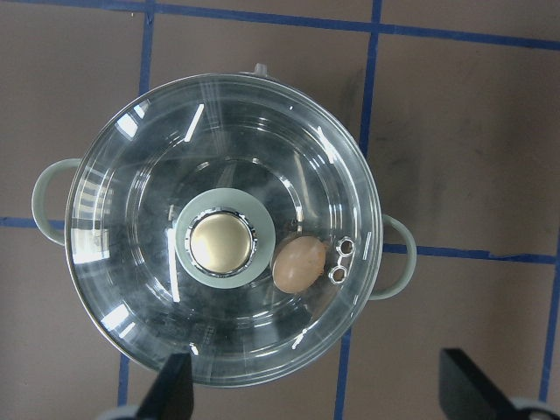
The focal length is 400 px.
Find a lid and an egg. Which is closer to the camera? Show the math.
Lid: pixel (224, 234), depth: about 24.8 cm
Egg: pixel (298, 266), depth: about 36.5 cm
Depths: 24.8 < 36.5
Closer: lid
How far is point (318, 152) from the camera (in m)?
0.334
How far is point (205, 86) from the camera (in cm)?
30.6
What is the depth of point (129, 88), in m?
0.431
